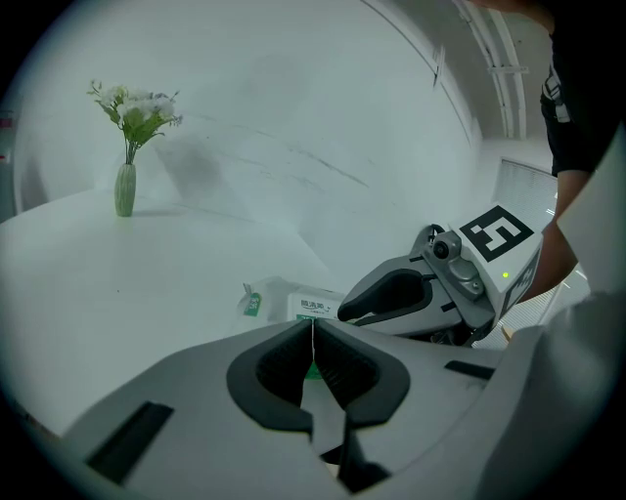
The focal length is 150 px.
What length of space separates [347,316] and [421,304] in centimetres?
7.0

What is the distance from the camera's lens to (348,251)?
90.4 cm

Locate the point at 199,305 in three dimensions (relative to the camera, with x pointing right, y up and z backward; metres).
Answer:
(-0.151, -0.073, -0.157)

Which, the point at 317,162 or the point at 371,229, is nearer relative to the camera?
the point at 317,162

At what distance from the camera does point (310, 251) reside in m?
0.53

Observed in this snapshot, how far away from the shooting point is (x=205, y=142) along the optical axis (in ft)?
1.29

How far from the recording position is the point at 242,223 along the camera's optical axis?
1.717 ft

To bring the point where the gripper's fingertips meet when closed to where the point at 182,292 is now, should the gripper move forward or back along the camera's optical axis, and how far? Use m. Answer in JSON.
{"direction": "forward", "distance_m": 0.049}

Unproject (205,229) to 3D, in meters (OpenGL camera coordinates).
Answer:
(-0.306, 0.058, -0.359)

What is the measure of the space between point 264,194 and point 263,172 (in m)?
0.09

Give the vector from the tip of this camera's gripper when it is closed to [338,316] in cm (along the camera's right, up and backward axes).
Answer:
(1.6, -1.3, -2.7)

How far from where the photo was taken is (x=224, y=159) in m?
0.45

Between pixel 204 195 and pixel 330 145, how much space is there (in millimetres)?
563

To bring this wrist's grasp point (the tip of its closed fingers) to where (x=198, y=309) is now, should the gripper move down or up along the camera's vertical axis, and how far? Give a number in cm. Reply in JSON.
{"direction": "down", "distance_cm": 2.2}

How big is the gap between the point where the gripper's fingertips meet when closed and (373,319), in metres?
0.04

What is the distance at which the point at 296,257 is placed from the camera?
0.44 metres

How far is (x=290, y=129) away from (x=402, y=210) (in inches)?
34.75

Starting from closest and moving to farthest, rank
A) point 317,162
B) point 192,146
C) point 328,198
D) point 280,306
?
point 280,306
point 192,146
point 317,162
point 328,198

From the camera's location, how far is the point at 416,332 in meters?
0.09

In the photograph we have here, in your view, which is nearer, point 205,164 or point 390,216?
point 205,164

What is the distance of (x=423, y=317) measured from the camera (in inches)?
3.84

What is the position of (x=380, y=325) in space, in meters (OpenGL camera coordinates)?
(0.053, -0.061, -0.105)

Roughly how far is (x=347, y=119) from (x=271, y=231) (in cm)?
62.6

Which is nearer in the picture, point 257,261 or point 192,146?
point 257,261

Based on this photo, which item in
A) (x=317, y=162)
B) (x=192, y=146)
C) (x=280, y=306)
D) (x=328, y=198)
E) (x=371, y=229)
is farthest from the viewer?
(x=371, y=229)

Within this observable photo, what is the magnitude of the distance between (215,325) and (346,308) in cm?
15.1

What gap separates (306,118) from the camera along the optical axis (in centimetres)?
49.0
